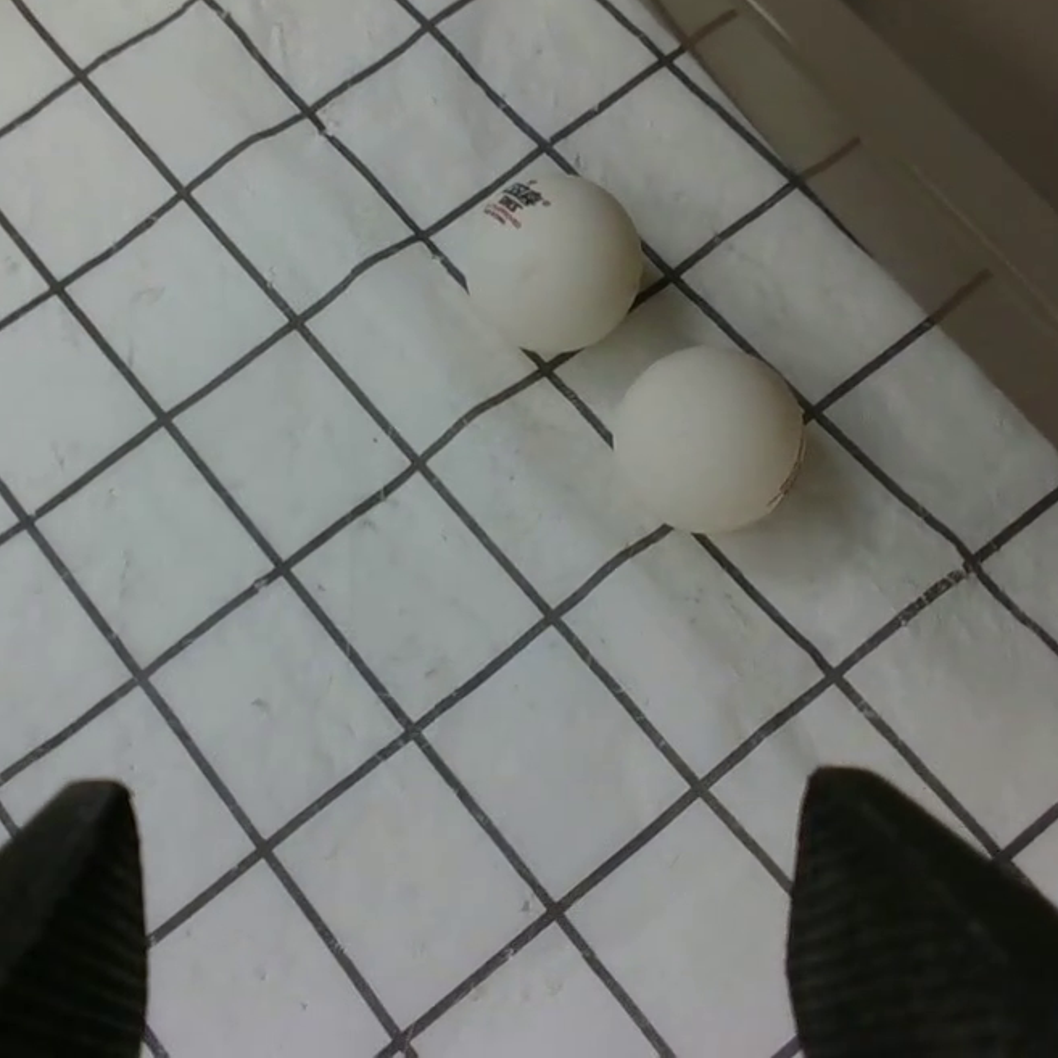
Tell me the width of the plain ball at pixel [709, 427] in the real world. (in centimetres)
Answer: About 3.8 cm
